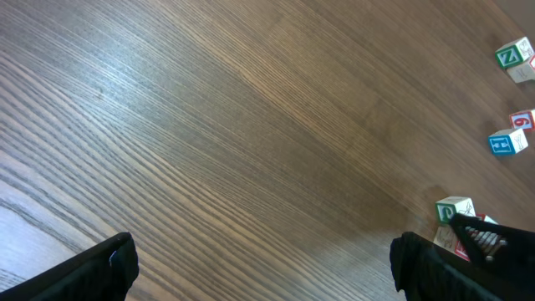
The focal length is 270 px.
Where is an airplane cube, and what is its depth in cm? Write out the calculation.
Pixel: (507, 141)
Endpoints: (505, 130), (511, 154)
Size in the image = sqrt((511 - 505)**2 + (154 - 130)**2) = 25 px
Physical size ~ 3.6 cm
Depth = focal length * physical size / size in the image = 270 * 3.6 / 25 = 38.9 cm
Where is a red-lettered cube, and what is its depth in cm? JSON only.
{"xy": [521, 118], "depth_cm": 41.7}
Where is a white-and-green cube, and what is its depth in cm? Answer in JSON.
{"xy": [454, 205], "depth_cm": 34.4}
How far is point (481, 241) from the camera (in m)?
0.29
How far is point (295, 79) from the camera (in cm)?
32.6
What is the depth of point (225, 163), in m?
0.29
